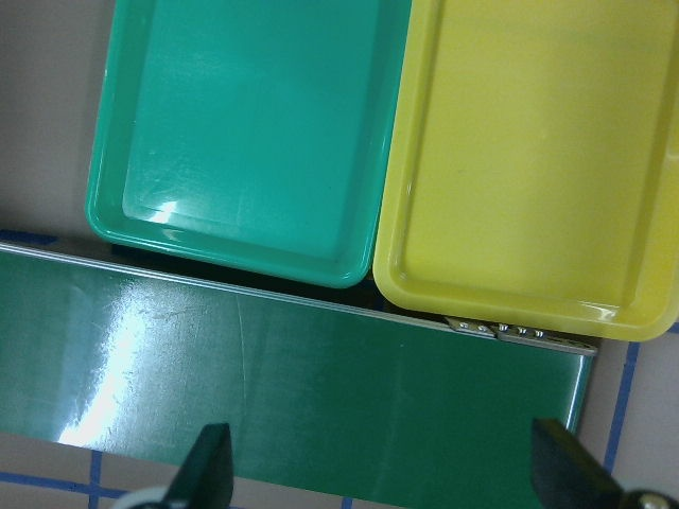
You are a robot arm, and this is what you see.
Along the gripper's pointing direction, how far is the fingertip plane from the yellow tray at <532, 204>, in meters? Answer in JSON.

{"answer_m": 0.286}

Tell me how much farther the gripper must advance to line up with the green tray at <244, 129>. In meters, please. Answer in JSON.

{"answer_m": 0.293}

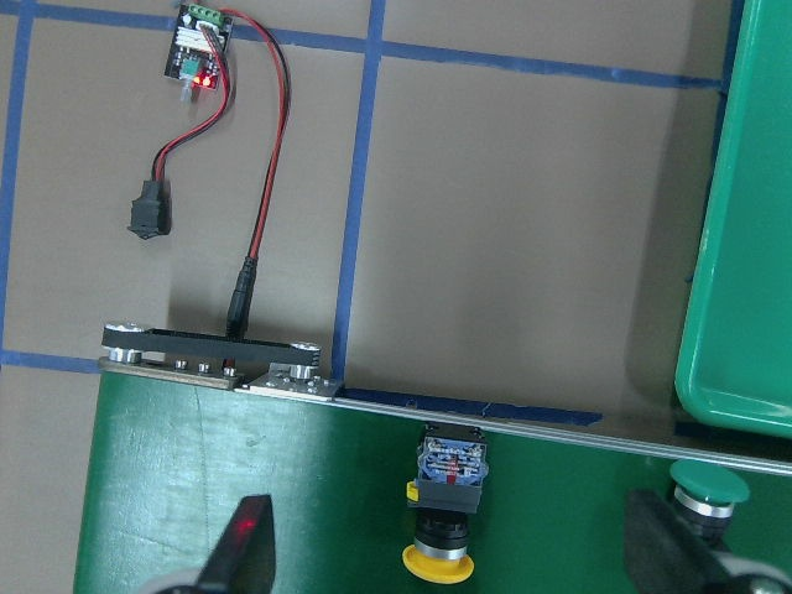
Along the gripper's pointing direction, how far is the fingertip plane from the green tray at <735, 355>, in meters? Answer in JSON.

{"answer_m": 0.237}

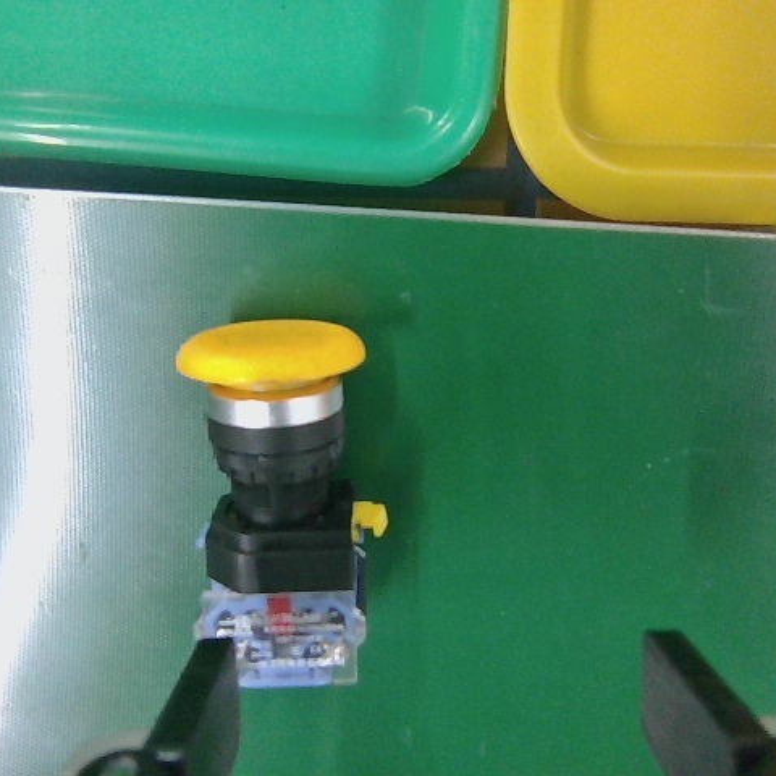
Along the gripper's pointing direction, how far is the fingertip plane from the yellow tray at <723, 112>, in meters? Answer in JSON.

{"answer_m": 0.086}

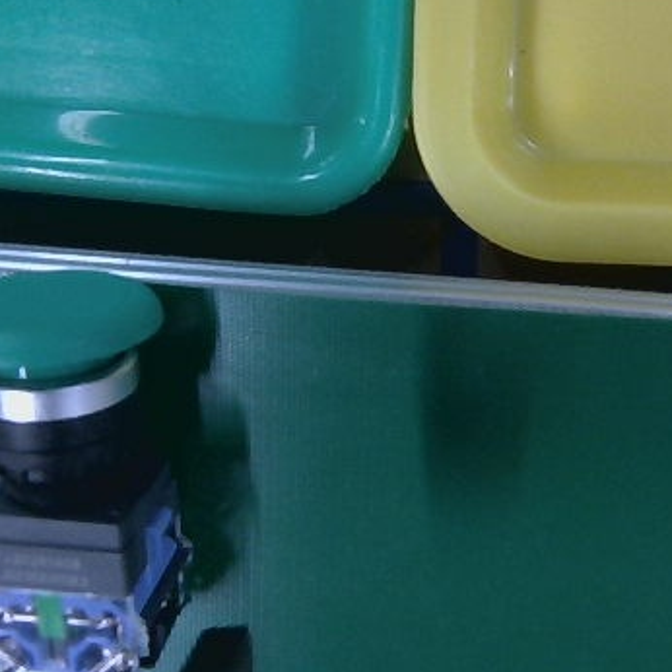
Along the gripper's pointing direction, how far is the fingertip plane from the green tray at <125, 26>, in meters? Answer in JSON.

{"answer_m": 0.088}

